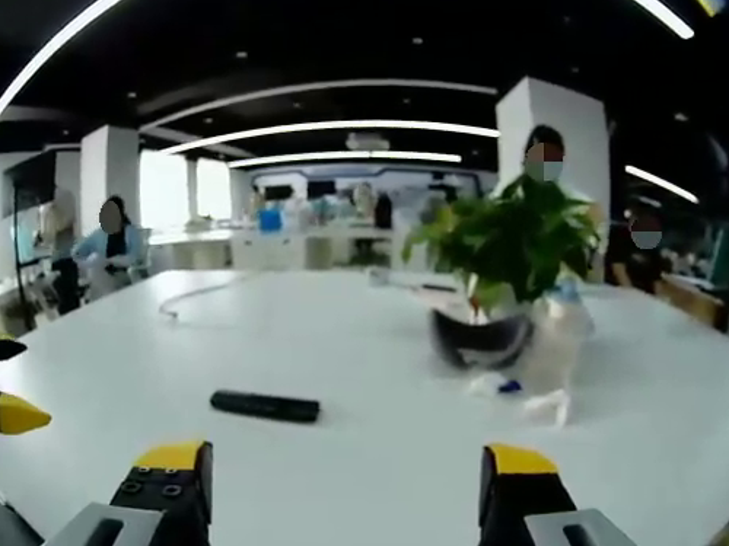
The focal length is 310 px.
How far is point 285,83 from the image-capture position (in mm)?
3204

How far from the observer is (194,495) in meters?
0.057

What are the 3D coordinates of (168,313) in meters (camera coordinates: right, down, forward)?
(-0.522, 0.101, 0.700)

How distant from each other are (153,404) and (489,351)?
1.747 feet

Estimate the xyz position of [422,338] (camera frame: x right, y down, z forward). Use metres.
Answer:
(0.115, 0.128, 0.592)

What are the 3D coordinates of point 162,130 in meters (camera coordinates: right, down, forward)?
(-3.159, -2.394, 3.788)

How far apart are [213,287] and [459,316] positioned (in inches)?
31.14

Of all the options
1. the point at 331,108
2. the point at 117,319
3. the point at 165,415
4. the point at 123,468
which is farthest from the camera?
the point at 331,108

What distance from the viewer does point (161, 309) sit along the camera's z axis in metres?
0.728

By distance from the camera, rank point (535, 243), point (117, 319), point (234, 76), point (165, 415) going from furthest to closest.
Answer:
point (234, 76), point (117, 319), point (535, 243), point (165, 415)

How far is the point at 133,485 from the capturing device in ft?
0.171

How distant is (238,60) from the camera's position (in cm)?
253.1

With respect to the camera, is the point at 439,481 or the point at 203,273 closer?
the point at 439,481

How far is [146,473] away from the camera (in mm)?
60

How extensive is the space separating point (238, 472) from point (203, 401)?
0.502 feet

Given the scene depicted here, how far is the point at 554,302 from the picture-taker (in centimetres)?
35.9

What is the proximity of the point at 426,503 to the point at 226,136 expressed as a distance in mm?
5668

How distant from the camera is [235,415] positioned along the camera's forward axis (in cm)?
33.9

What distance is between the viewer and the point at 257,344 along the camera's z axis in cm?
55.5

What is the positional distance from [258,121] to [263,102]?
0.703 meters

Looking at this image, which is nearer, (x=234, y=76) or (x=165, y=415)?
(x=165, y=415)

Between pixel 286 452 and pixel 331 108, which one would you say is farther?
pixel 331 108

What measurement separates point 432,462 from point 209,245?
357.7 centimetres
